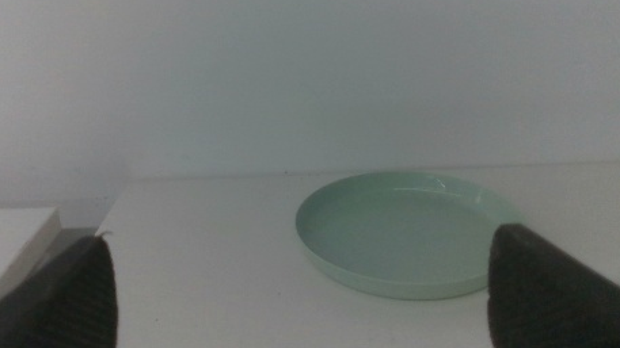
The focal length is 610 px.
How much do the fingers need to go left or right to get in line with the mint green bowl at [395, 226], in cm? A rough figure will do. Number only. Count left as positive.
-9
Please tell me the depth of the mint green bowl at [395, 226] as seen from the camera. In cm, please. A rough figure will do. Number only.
53
